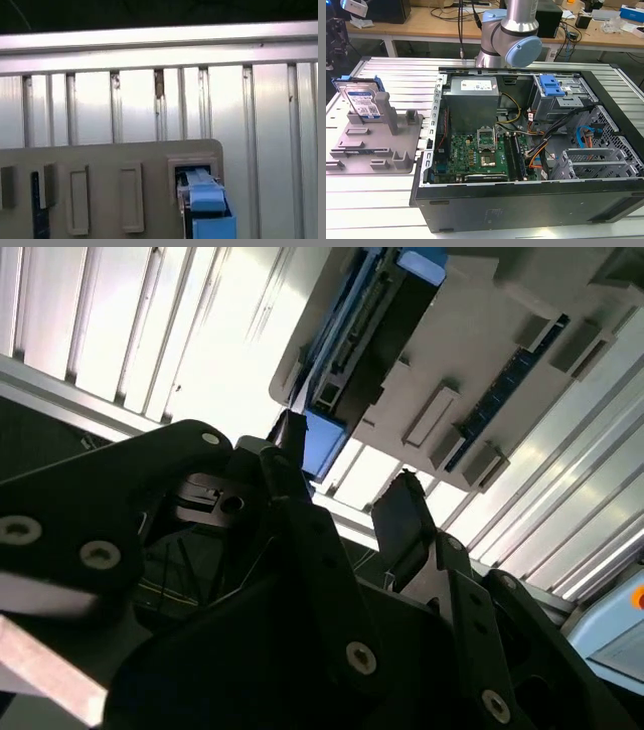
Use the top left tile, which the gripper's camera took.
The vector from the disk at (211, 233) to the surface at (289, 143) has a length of 7 inches.
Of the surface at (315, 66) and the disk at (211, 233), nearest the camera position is the disk at (211, 233).
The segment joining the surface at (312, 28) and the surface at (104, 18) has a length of 36 inches.
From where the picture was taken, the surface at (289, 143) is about 13 inches away.
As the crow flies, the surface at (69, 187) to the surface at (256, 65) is 8 inches.
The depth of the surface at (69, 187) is 13 inches.
